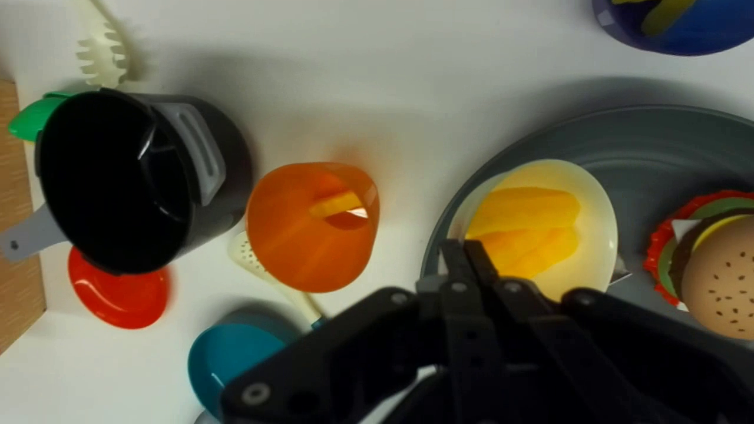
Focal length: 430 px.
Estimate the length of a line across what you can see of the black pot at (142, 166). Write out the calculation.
Actual size ≈ 12.8 cm
Opposite edges: (53, 217), (228, 119)
Size in pixels = √((228 − 53)² + (217 − 119)²) = 201 px
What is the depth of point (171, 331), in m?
0.40
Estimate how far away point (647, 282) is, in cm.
28.7
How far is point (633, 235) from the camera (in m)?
0.28
